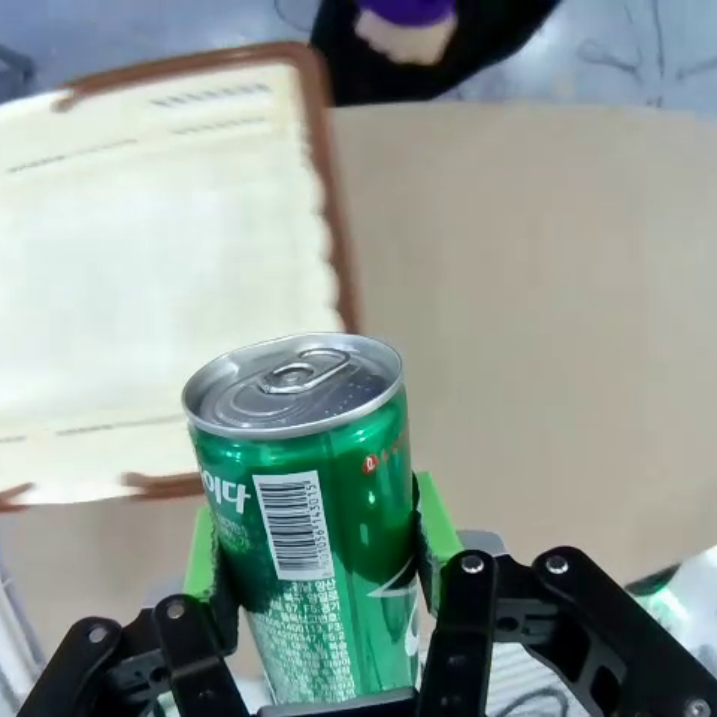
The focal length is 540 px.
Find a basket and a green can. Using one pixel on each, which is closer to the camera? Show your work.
Basket: pixel (35, 262), depth ≈ 47.4 cm
Green can: pixel (296, 417), depth ≈ 11.0 cm
Depths: 11.0 < 47.4
Closer: green can
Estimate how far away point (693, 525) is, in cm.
58.0
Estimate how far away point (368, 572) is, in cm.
11.9
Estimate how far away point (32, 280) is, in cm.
47.7
